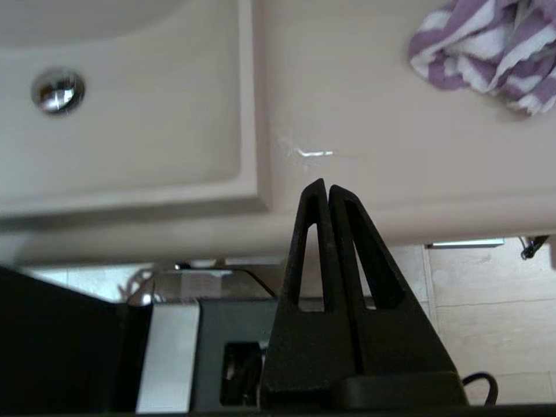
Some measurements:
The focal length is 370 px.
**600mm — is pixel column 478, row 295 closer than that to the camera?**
no

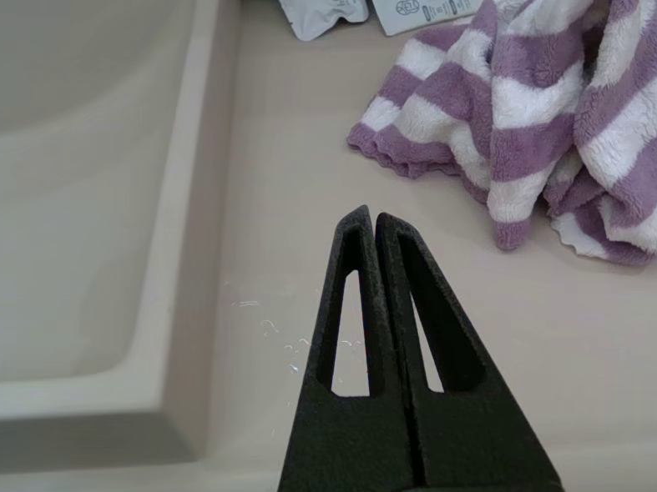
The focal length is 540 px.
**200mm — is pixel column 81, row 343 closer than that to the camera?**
no

